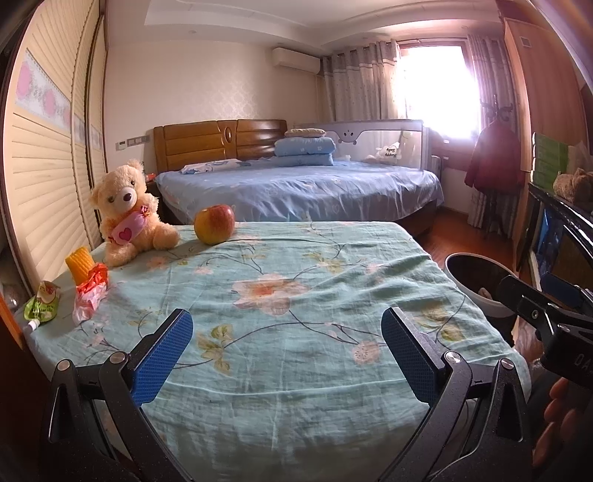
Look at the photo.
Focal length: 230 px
the spot at (349, 231) range from camera = 499 millimeters
measured depth of the spot at (119, 302) = 281 millimeters
Euclidean the spot at (275, 153)–the spot at (349, 231) = 1589 millimeters
the spot at (259, 135) depth estimate = 2700 millimeters
viewer distance to the spot at (358, 393) = 160 millimeters
the spot at (275, 153) range from camera = 1879 millimeters
z offset the spot at (423, 266) from the spot at (371, 402) = 191 millimeters
measured distance the spot at (119, 302) to the spot at (423, 266) = 502 millimeters
